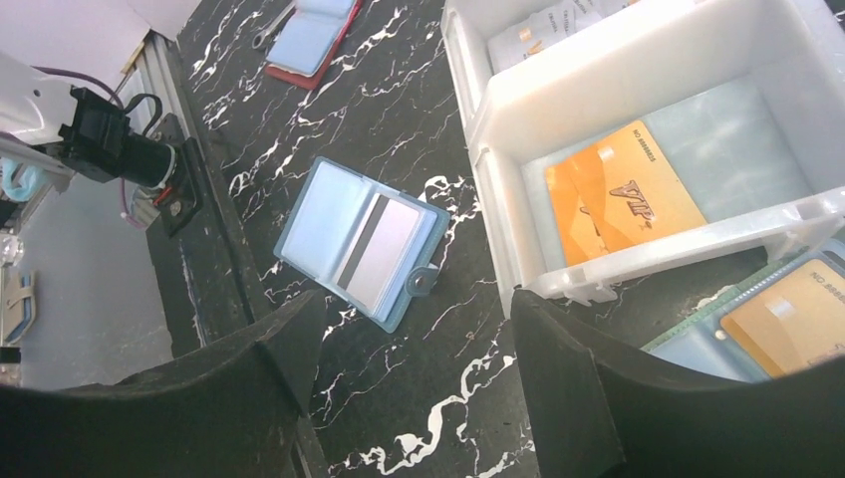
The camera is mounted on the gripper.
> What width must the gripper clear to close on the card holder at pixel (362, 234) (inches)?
3.9 inches
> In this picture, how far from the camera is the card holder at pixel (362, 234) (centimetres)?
36.6 centimetres
